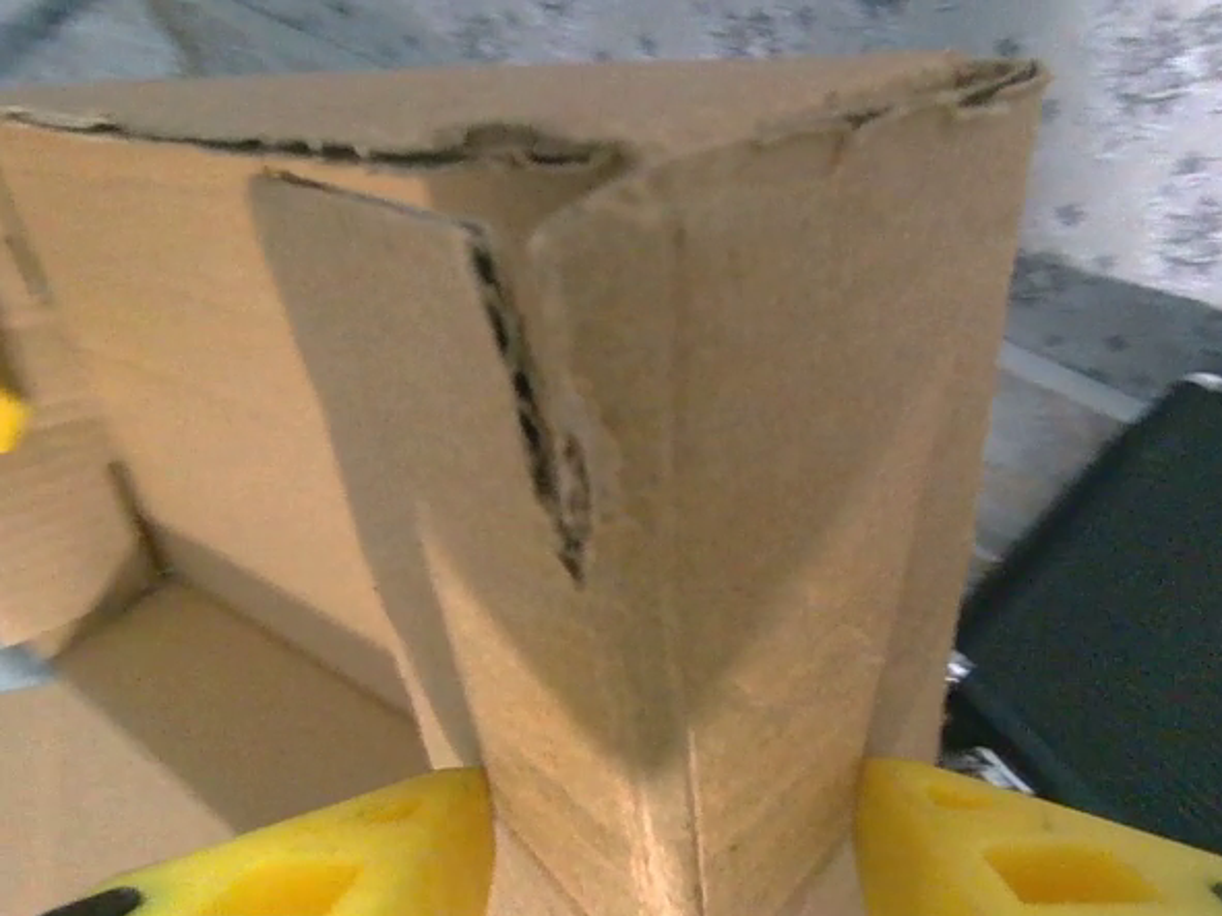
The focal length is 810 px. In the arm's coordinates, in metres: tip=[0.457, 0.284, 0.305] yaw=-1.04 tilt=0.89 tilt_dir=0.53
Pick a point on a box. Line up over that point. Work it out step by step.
Box: pixel (600, 542)
Spot straight below the gripper: (673, 802)
Gap right in the picture ≈ -0.005 m
Gap up in the picture ≈ 0.012 m
Picture right, in the arm's axes = (cos(yaw), sin(yaw)) = (cos(-1.04), sin(-1.04)) = (0.506, -0.862)
Picture up, in the arm's axes = (-sin(yaw), cos(yaw)) = (0.862, 0.506)
Move = gap right × picture right + gap up × picture up = -0.005 × (0.506, -0.862) + 0.012 × (0.862, 0.506) = (0.008, 0.010) m
Goal = tip + move = (0.457, 0.284) + (0.008, 0.010) = (0.465, 0.294) m
Length of the move = √(0.008² + 0.010²) = 0.013 m
Lined up before the move (within 0.02 m)? 0.013 < 0.02, so yes
